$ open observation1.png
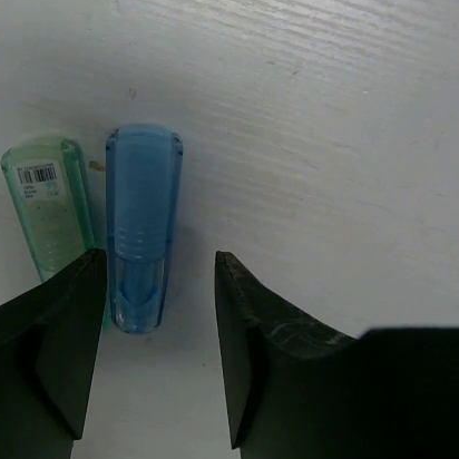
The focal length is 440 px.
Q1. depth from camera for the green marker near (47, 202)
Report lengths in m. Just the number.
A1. 0.16

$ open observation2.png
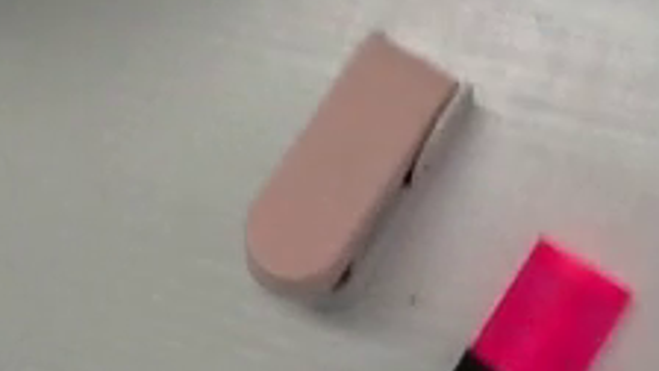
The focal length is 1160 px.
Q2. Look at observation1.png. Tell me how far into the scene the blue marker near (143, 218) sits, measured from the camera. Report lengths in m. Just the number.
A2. 0.16

